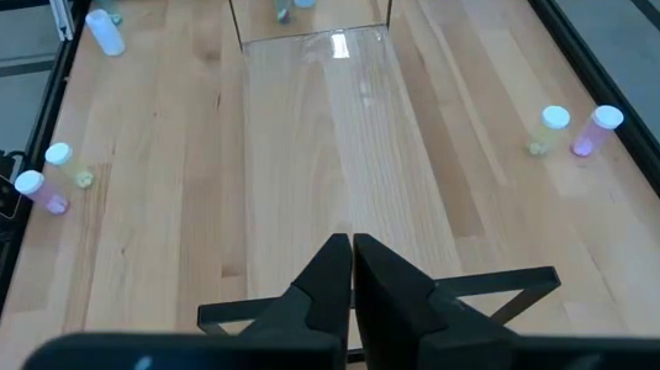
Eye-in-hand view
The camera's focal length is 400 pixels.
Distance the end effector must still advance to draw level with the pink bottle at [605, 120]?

About 31.9 cm.

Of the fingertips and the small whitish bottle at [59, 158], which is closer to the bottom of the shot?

The fingertips.

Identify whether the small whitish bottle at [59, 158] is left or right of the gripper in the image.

Left.

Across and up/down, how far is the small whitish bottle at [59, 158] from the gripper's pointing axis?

Left by 29.2 cm / down by 7.2 cm.

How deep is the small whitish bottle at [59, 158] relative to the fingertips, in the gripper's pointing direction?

About 32.8 cm.

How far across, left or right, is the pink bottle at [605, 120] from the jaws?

Right by 29.9 cm.

